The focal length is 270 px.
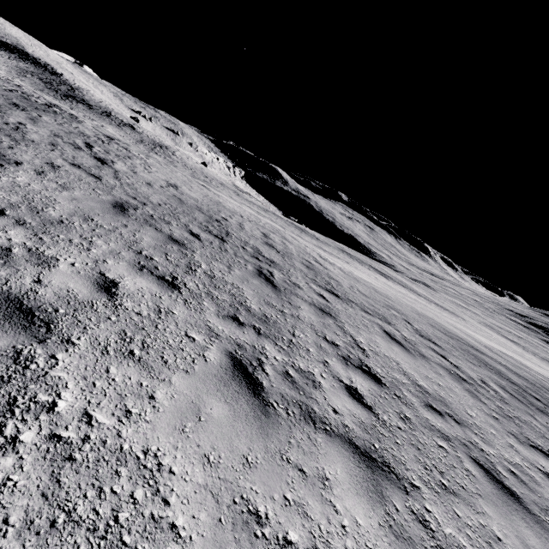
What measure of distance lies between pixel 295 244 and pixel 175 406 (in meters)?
13.5

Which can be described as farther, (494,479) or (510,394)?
(510,394)

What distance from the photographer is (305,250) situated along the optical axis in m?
15.4

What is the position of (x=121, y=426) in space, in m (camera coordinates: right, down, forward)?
(-1.25, 1.24, 2.24)

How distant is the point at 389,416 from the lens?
428cm

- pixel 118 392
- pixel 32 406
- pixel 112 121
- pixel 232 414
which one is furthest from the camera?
pixel 112 121

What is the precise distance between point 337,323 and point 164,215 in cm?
578

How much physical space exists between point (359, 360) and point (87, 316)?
4.76m

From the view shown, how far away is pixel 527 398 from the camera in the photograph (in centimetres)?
874

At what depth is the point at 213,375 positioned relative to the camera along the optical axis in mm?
3281

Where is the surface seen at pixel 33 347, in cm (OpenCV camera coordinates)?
(-220, 67, 251)

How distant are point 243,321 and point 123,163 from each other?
10733 millimetres

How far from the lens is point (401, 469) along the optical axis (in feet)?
11.0

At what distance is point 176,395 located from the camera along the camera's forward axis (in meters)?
2.77

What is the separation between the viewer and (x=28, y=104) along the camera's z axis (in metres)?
13.0

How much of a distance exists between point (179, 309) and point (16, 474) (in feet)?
8.66

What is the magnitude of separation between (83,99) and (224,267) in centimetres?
8597

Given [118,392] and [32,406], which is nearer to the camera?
[32,406]

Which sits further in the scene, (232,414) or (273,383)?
(273,383)

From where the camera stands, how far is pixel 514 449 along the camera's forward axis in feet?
17.1

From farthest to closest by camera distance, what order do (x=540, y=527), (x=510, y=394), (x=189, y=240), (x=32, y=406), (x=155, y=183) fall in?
(x=155, y=183)
(x=510, y=394)
(x=189, y=240)
(x=540, y=527)
(x=32, y=406)

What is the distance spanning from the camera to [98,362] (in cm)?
269

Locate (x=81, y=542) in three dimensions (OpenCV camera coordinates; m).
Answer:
(-1.10, 1.53, 1.57)
